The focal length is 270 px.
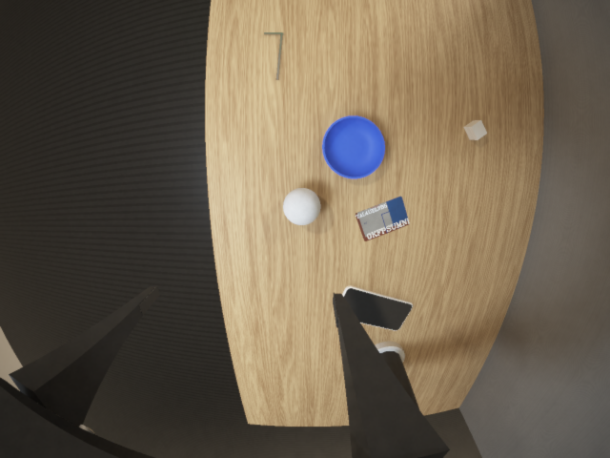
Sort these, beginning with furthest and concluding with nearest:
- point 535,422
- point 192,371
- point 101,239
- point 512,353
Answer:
point 192,371 → point 101,239 → point 512,353 → point 535,422

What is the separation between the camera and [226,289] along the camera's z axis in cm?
48.5

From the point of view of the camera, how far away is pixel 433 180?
1.379 feet

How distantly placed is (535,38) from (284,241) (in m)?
0.688

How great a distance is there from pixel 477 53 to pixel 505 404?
784 mm

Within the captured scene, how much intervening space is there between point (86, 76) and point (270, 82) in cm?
170.1

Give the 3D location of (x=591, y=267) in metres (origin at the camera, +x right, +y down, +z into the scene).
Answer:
(0.504, 0.068, 0.277)

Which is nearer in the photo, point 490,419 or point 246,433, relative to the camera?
point 490,419

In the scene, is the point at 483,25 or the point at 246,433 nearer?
the point at 483,25

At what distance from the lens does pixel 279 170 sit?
1.371ft

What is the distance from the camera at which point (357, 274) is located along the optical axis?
474mm

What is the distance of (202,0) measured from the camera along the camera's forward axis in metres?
1.023

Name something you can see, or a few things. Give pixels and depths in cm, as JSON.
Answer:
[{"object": "bowl", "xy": [354, 147], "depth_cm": 40.2}, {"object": "hex key", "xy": [279, 51], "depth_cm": 35.4}, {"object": "card", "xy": [382, 218], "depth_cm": 44.1}, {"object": "cube", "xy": [475, 130], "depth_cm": 36.6}, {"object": "ball", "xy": [301, 206], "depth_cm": 37.9}, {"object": "phone", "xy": [377, 307], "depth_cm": 48.7}]

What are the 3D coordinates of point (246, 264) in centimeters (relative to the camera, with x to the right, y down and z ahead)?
(-10.4, 6.4, 46.9)

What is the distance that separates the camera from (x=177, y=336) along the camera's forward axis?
1675 millimetres

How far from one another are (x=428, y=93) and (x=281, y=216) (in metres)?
0.323

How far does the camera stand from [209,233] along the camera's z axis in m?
1.434

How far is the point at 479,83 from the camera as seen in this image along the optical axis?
0.362 metres
